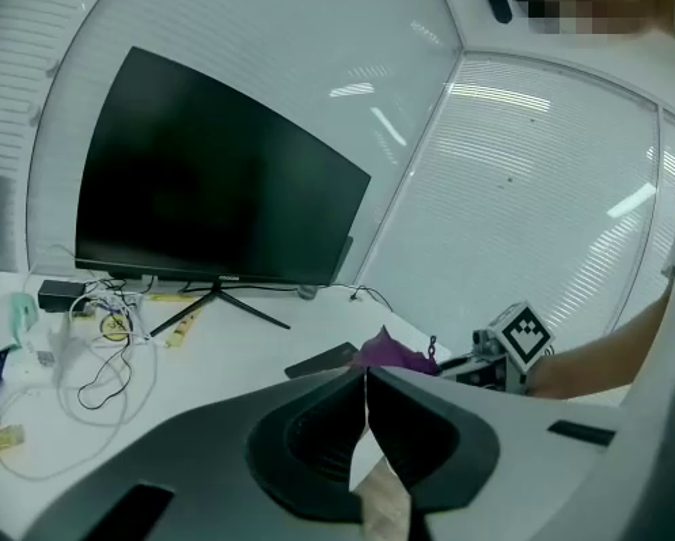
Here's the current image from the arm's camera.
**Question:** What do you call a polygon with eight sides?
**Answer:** An octagon

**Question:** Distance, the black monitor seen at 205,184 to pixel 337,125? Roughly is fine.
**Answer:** 49 cm.

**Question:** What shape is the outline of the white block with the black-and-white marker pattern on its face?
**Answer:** Roughly a cube

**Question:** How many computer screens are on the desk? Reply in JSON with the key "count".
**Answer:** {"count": 1}

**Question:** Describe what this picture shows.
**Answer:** A wide-angle view from a gripper shows a white desk with a switched-off screen, tangled cables, a purple item and a person's arm near a device with a square marker, with glass panels and blinds behind.

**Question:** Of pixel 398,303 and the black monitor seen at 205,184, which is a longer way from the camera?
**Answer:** Pixel 398,303.

